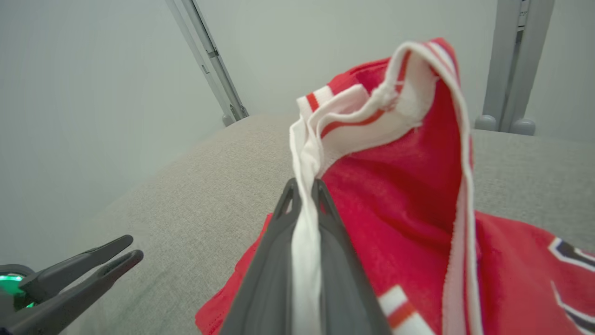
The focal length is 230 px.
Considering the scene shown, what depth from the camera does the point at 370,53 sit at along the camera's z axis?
0.576 metres

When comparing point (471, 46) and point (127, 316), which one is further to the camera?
point (471, 46)

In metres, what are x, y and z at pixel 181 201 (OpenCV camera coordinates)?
(-0.183, 0.055, 0.364)

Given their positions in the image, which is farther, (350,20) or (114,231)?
(350,20)

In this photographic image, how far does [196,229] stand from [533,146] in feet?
1.363

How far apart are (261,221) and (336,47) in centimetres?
54.8

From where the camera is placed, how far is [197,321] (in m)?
0.192

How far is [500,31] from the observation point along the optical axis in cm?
40.1

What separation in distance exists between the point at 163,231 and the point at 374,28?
23.56 inches

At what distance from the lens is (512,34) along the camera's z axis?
393 millimetres

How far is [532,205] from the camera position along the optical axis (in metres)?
0.188

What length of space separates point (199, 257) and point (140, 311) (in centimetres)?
7.4

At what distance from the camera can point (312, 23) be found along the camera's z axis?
2.049 feet

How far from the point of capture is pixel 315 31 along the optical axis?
63.3 cm

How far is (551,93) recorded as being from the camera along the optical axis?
0.401 meters

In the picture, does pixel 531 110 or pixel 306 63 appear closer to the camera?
pixel 531 110

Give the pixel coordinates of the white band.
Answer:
(304, 224)

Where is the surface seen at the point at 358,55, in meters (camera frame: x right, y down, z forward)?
(0.161, -0.293, 0.601)
